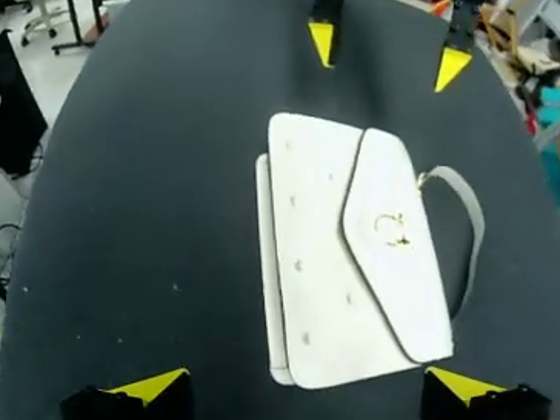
**what depth is the surface at (466,30) at**
181mm

**what depth is the bag seen at (336,257) at**
206mm

**what depth is the surface at (391,365) at**
183mm

**what depth is the surface at (182,33) at**
386mm

**what depth is the surface at (70,266) at**
226mm

**what depth is the surface at (431,142) at**
362mm

**What's the depth of the surface at (280,337) in this frame?**
231mm

**Let me know whether the surface at (414,228) is farther from the camera than 420mm.**
No

